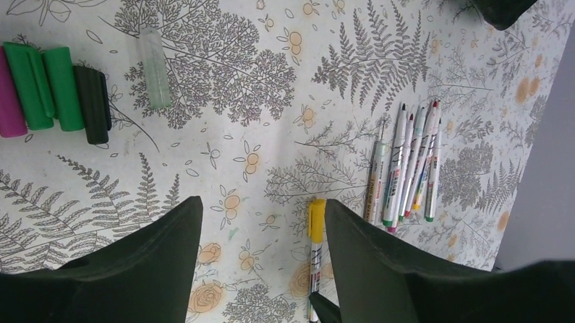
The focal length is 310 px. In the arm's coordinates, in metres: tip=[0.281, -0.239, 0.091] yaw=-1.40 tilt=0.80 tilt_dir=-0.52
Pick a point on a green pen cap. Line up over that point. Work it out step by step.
Green pen cap: at (56, 56)
Going straight down, the gripper lands at: (200, 163)
Gap right in the image ≈ -0.074 m
Gap up in the image ≈ 0.070 m
Image right, in the arm's axes = (cos(yaw), sin(yaw)) = (cos(-1.40), sin(-1.40)) = (0.170, -0.985)
Image up, in the arm's axes = (-sin(yaw), cos(yaw)) = (0.985, 0.170)
Move = gap right × image right + gap up × image up = -0.074 × (0.170, -0.985) + 0.070 × (0.985, 0.170) = (0.056, 0.085) m
Goal = tip + move = (0.281, -0.239) + (0.056, 0.085) = (0.337, -0.154) m
Length of the move = √(0.056² + 0.085²) = 0.102 m
Lined up already (within 0.02 m)? 0.102 ≥ 0.02, so no
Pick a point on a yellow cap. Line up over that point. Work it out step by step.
Yellow cap: at (316, 201)
Going straight down, the gripper lands at: (200, 163)
Gap right in the image ≈ 0.106 m
Gap up in the image ≈ -0.052 m
Image right, in the arm's axes = (cos(yaw), sin(yaw)) = (cos(-1.40), sin(-1.40)) = (0.170, -0.985)
Image up, in the arm's axes = (-sin(yaw), cos(yaw)) = (0.985, 0.170)
Move = gap right × image right + gap up × image up = 0.106 × (0.170, -0.985) + (-0.052) × (0.985, 0.170) = (-0.033, -0.113) m
Goal = tip + move = (0.281, -0.239) + (-0.033, -0.113) = (0.248, -0.352) m
Length of the move = √((-0.033)² + (-0.113)²) = 0.118 m
Lined up already (within 0.02 m)? 0.118 ≥ 0.02, so no
